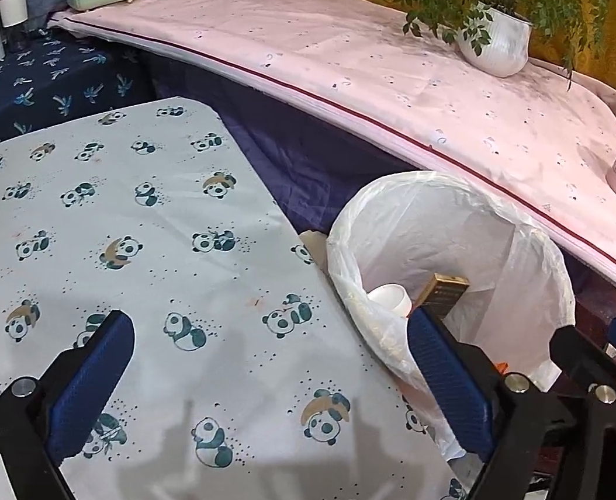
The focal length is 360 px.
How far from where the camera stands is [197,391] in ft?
0.69

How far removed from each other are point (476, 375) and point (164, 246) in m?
0.25

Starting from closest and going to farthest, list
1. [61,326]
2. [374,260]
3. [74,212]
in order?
1. [61,326]
2. [74,212]
3. [374,260]

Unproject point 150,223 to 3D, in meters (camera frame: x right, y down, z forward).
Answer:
(-0.135, -0.021, 0.289)

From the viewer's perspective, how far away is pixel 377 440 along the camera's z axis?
0.20 meters

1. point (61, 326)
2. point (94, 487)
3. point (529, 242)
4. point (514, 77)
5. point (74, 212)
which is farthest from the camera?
point (514, 77)

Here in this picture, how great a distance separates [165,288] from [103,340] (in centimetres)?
17.2

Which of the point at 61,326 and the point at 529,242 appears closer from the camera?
the point at 61,326

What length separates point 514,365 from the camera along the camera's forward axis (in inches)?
12.95

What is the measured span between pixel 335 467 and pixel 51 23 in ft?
3.64

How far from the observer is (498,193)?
1.185 ft

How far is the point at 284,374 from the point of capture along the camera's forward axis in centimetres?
22.6

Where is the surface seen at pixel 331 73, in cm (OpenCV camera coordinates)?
(3.5, -22.7, 42.7)

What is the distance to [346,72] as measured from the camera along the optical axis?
0.45m

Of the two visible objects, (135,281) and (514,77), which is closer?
(135,281)

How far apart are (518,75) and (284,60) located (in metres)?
0.58

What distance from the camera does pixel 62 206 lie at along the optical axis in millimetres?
283

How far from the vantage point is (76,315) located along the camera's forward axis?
8.77 inches

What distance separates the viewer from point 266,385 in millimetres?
220

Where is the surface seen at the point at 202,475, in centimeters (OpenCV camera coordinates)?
(-5.7, 13.6, 17.7)

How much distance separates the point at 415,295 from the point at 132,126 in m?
0.44

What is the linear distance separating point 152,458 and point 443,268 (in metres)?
0.39
